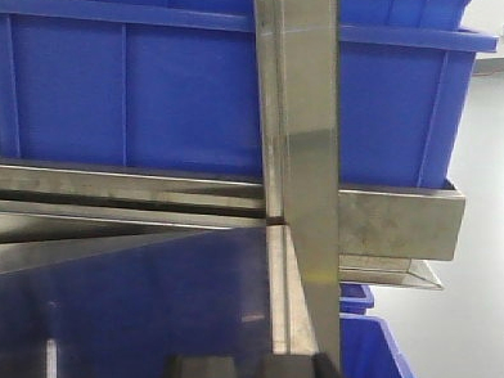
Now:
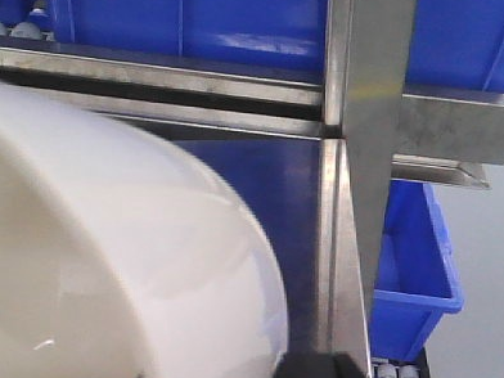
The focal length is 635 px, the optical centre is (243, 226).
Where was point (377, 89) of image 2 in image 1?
[314, 172]
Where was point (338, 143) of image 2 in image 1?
[282, 228]
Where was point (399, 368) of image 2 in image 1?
out of view
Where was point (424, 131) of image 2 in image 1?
[368, 226]
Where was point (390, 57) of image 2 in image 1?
[322, 138]
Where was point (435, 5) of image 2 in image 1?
[360, 106]
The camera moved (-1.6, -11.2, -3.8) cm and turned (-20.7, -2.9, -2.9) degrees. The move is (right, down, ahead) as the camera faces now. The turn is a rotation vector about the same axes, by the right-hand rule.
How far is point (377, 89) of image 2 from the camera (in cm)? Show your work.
Match in image 1: (314, 172)
Lens distortion: small
Corrected for the turn = (314, 172) rotated by (20.7, 2.9, 2.9) degrees = (365, -74)
Parallax in y = -74 - 89 = -163 px
Pixels from centre = -74 - 226 = -300 px
Depth = (focal length × move down - pixels from centre × move ahead) / parallax = (635 × (-11.2) - (-300) × (-3.8)) / (-163) = (-7112 - 1140) / (-163) = -8252 / (-163) = 50.6 cm
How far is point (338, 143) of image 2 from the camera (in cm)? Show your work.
Match in image 1: (282, 228)
Lens distortion: small
Corrected for the turn = (282, 228) rotated by (20.7, 2.9, 2.9) degrees = (324, -9)
Parallax in y = -9 - 143 = -152 px
Pixels from centre = -9 - 226 = -235 px
Depth = (focal length × move down - pixels from centre × move ahead) / parallax = (635 × (-11.2) - (-235) × (-3.8)) / (-152) = (-7112 - 893) / (-152) = -8005 / (-152) = 52.7 cm
